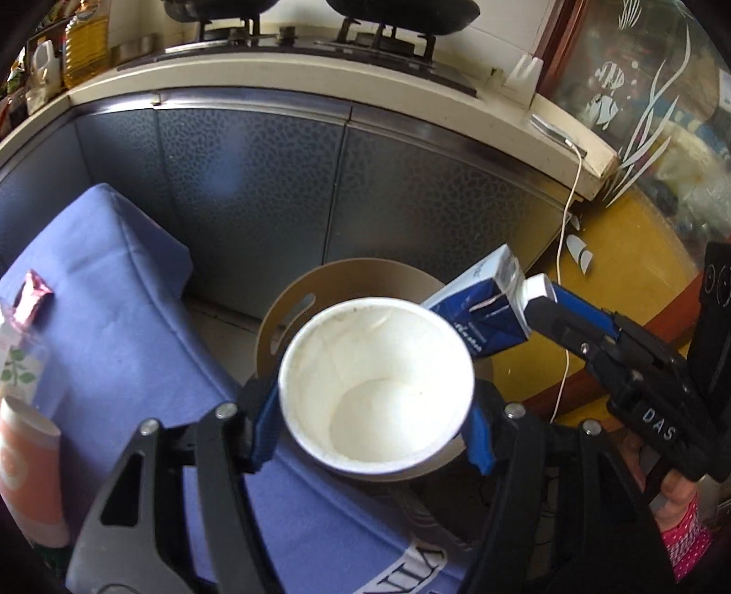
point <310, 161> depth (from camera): 15.0 inches
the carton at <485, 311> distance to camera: 5.8 inches
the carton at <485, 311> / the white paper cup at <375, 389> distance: 2.9 inches
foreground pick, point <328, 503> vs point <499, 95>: point <328, 503>
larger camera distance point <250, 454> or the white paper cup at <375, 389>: the white paper cup at <375, 389>
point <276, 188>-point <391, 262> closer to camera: point <391, 262>
